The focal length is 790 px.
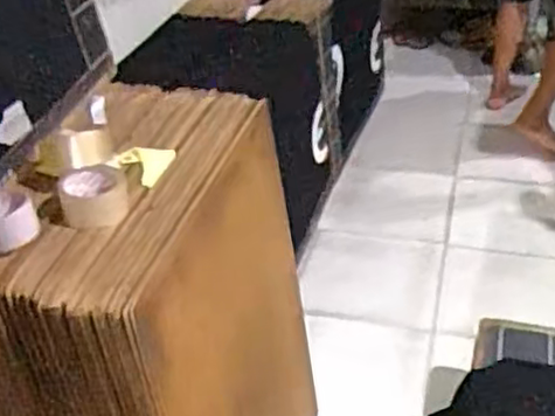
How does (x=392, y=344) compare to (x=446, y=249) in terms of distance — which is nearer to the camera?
(x=392, y=344)

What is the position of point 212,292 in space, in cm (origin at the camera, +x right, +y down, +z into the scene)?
(-9.0, 11.6, 107.5)

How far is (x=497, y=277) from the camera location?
87.24 inches

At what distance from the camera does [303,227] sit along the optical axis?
231.5 centimetres

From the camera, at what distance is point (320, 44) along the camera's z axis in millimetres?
2598

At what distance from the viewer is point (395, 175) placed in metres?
2.928

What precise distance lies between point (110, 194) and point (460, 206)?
1.730 m

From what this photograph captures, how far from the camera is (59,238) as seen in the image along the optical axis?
1.063m

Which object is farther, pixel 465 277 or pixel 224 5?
pixel 224 5

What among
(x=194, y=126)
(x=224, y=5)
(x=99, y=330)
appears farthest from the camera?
(x=224, y=5)

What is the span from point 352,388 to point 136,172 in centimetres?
87.7

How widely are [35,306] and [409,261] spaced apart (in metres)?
1.498

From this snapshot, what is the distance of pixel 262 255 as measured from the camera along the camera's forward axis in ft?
4.129

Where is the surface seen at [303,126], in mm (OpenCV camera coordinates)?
(80, -251, 2437)

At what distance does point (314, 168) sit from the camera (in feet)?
8.011

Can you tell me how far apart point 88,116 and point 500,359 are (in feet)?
3.209

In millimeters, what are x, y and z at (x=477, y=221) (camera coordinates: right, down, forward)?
(631, 42, 2491)

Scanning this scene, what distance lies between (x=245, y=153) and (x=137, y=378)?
457 millimetres

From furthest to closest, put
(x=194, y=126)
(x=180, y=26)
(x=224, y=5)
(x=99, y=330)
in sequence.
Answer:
(x=224, y=5)
(x=180, y=26)
(x=194, y=126)
(x=99, y=330)

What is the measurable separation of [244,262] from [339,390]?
2.567 feet

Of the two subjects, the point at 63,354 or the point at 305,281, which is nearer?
the point at 63,354

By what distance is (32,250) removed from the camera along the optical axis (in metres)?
1.044

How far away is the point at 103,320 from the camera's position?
0.936 meters
